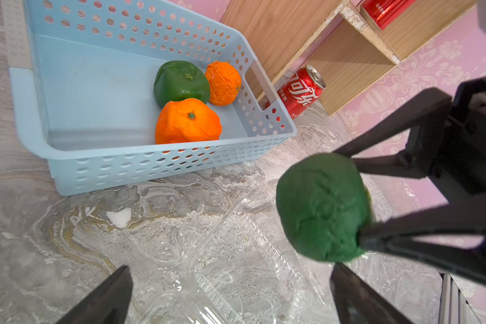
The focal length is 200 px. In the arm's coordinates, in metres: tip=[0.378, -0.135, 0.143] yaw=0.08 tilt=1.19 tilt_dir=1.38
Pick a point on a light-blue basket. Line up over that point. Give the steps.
Light-blue basket: at (92, 35)
Spot straight below the gripper: (153, 296)
Offset right in the picture: about -0.141 m
Offset up in the picture: about 0.257 m
Picture right, in the arm's axes = (cos(yaw), sin(yaw)) = (cos(0.08), sin(0.08)) = (0.997, 0.080)
Picture up, in the arm's axes = (-sin(yaw), cos(yaw)) = (-0.080, 0.997)
Move = offset right * picture right + offset up * picture up = -0.141 * (0.997, 0.080) + 0.257 * (-0.080, 0.997) = (-0.161, 0.245) m
Target = tip + move = (0.378, -0.135) + (-0.161, 0.245) = (0.217, 0.110) m
Length of the move = sqrt((-0.161)^2 + 0.245^2) = 0.293 m
Lined up already (within 0.02 m)? 0.293 >= 0.02, so no
